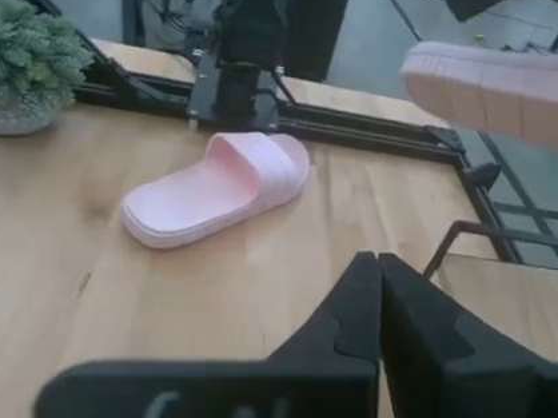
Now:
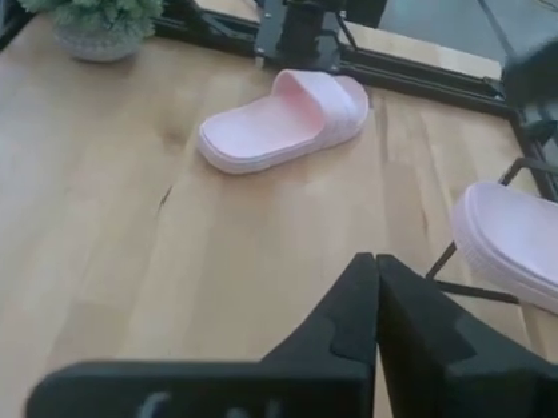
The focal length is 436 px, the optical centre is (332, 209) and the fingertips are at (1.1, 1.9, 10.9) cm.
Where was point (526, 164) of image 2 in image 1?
[464, 228]
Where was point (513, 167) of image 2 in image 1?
[452, 230]
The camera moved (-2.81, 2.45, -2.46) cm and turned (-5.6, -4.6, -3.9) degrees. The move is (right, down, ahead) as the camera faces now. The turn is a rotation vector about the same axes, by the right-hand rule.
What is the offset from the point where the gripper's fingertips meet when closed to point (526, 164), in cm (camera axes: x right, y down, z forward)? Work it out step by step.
Match in image 1: (464, 228)
Lens distortion: small
With the camera's turn undone = (464, 228) rotated by (5.6, 4.6, 3.9) degrees = (503, 196)
Shift in y = 196 − 164 = 32 px
Pixels from centre = 196 − 209 = -13 px
Depth = (focal length × move down − pixels from centre × move ahead) / shift = (436 × 2.45 − (-13) × (-2.46)) / 32 = (1068.2 − 31.98) / 32 = 1036.22 / 32 = 32.4 cm
Right of the camera = (x − centre x) × depth / focal length = (526 − 332) × 32.4 / 436 = 14.4 cm
Down from the camera = (y − centre y) × depth / focal length = (164 − 209) × 32.4 / 436 = -3.3 cm
From the fingertips = (right, down, depth) − fingertips = (14.4, -3.3, 32.4) − (1.1, 1.9, 10.9) = (13.3, -5.2, 21.5) cm
Between the fingers? no
